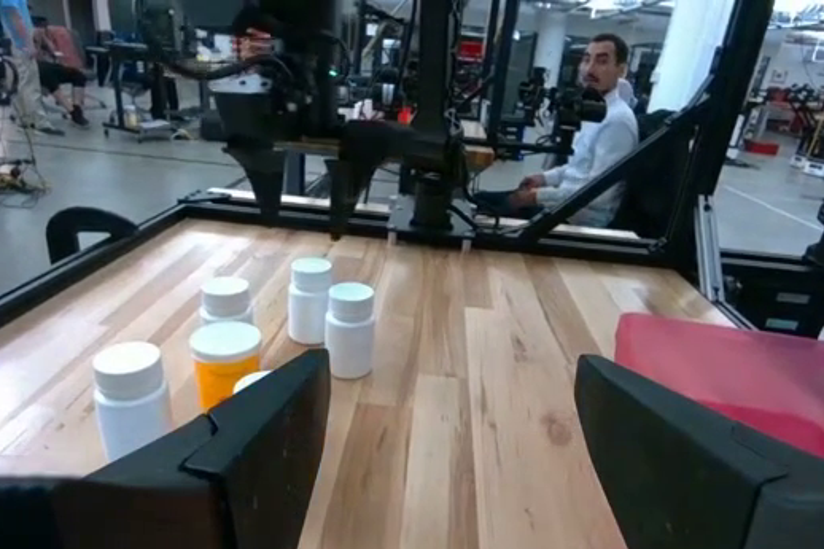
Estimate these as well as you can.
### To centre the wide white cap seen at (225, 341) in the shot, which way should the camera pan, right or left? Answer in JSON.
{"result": "left"}

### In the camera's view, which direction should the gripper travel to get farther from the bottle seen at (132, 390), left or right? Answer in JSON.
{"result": "right"}

